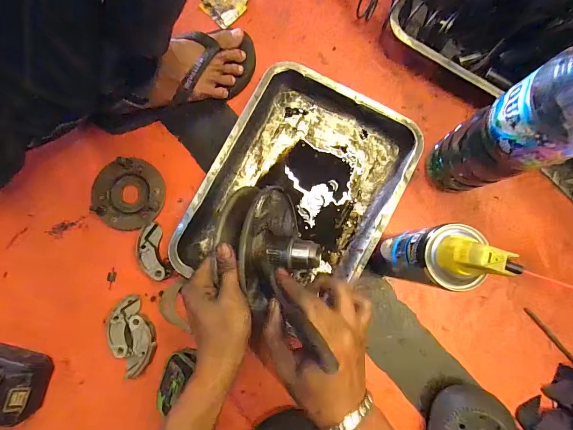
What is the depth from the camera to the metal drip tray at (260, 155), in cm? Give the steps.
Edge pixels: (298, 63), (186, 277)
Actual size parallel to the image plane ~ 35.7 cm
Size in pixels = sqrt((298 - 186)**2 + (277 - 63)**2) = 242 px
Focal length ~ 330 px
Depth = focal length * actual size / size in pixels = 330 * 35.7 / 242 = 48.7 cm
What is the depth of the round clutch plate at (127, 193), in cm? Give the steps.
Edge pixels: (90, 193), (165, 193)
Actual size parallel to the image plane ~ 11.4 cm
Size in pixels = 165 - 90 = 75 px
Depth = focal length * actual size / size in pixels = 330 * 11.4 / 75 = 50.2 cm
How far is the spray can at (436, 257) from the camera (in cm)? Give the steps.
Edge pixels: (380, 240), (522, 273)
Actual size parallel to the image plane ~ 16.8 cm
Size in pixels = sqrt((522 - 380)**2 + (273 - 240)**2) = 146 px
Depth = focal length * actual size / size in pixels = 330 * 16.8 / 146 = 38.0 cm
